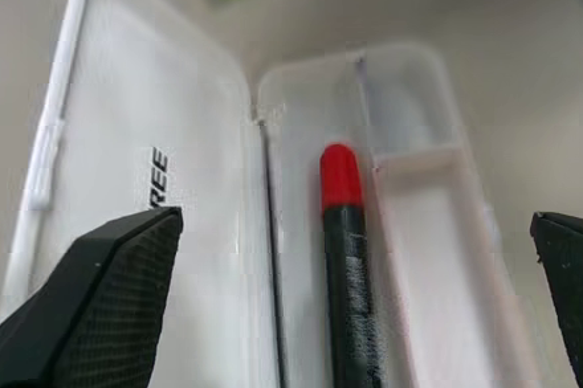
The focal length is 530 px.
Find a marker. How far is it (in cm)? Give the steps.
Location: (355, 362)
Opposite edges: (329, 309), (373, 306)
Size in pixels = sqrt((373 - 329)^2 + (309 - 306)^2) = 44 px
Actual size: about 1.6 cm
Depth = focal length * actual size / size in pixels = 530 * 1.6 / 44 = 19.3 cm
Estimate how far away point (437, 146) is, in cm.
23.0
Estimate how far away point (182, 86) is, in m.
0.21
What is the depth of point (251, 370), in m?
0.19
